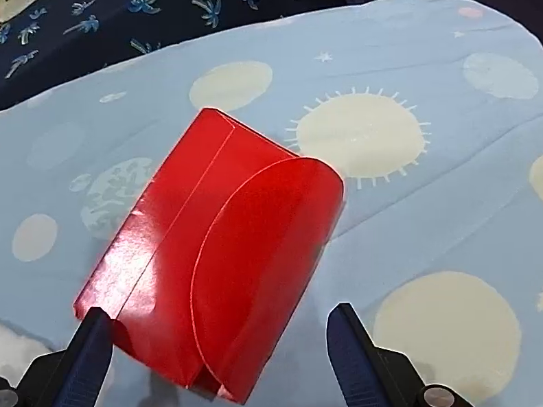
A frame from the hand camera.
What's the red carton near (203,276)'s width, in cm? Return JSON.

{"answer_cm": 6.5}

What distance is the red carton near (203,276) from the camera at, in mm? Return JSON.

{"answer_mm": 126}

